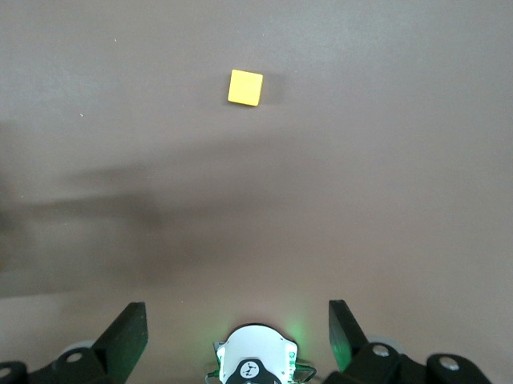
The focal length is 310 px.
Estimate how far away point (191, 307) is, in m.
0.709
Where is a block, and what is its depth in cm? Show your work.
Position in the image: (244, 91)
Edge pixels: (242, 103), (248, 72)
Size in the image = sqrt((248 - 242)^2 + (103 - 72)^2) = 32 px
Real size ≈ 4.9 cm
Distance from the camera = focal length * real size / size in the image = 310 * 4.9 / 32 = 47.5 cm
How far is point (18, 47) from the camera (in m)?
0.547
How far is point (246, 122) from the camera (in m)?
0.568
